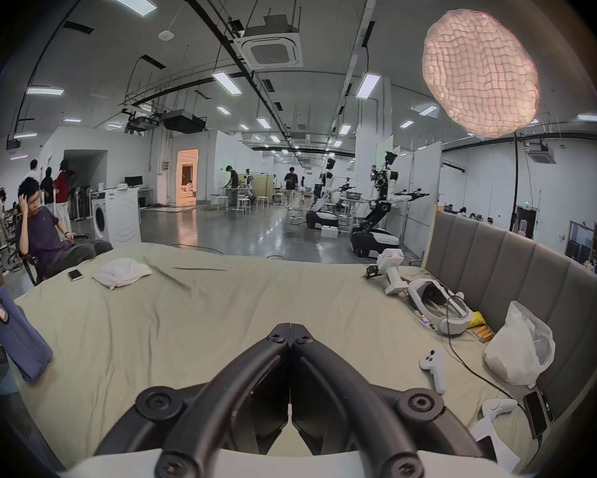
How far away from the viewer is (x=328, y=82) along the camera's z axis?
15.626 ft

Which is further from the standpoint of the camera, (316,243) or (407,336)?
(316,243)

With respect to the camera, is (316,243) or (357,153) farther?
(357,153)

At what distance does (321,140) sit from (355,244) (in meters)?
6.041

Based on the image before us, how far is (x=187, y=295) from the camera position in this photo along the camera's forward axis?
1.852 feet

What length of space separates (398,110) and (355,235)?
226.71 inches

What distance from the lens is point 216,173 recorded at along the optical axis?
6203 millimetres

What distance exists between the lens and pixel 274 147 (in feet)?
22.070

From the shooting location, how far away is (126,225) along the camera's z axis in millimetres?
1850

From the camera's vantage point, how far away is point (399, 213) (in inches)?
133.33

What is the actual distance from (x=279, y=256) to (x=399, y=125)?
6.739 m

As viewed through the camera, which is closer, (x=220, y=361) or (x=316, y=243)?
(x=220, y=361)

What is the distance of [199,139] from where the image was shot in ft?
19.243

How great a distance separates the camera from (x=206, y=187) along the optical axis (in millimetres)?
6281

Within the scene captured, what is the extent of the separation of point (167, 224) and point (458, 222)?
482.7 cm

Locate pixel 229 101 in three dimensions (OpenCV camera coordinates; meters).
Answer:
(-2.481, -5.029, 5.421)

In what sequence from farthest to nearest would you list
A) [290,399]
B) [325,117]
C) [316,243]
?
[325,117] → [316,243] → [290,399]

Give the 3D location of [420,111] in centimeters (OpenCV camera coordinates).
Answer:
(434.3, -452.1, 485.0)

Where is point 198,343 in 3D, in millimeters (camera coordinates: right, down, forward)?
(-245, 257, 379)

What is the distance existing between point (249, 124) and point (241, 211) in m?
4.007

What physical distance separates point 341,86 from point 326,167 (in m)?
3.747

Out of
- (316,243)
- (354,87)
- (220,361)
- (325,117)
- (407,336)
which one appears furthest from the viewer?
(325,117)

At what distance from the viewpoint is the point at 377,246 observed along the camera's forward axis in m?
2.395
